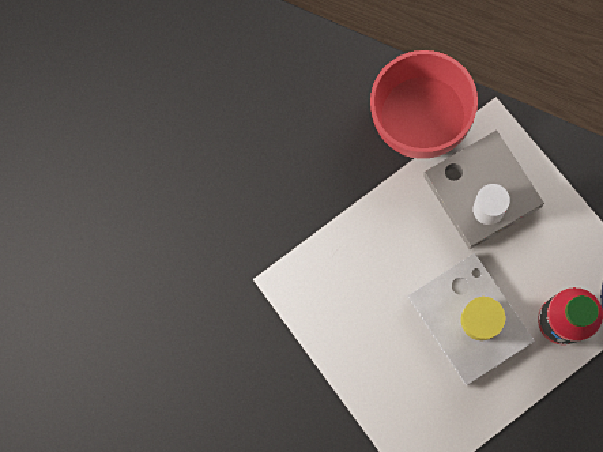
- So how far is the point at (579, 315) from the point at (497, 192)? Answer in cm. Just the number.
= 15.7
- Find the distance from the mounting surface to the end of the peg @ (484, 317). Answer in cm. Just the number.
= 3.6
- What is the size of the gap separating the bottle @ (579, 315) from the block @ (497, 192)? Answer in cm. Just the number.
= 9.3
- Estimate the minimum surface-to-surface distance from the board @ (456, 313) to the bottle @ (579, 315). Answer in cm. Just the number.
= 1.3
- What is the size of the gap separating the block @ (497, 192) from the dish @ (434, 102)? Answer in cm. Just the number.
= 0.6
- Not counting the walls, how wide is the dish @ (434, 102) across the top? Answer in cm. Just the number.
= 11.1
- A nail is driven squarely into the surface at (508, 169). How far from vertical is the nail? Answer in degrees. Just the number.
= 0
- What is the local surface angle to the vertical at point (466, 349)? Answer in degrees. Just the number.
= 90
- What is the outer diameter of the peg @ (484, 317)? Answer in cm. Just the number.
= 4.5
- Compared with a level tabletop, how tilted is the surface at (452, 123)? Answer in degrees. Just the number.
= 0
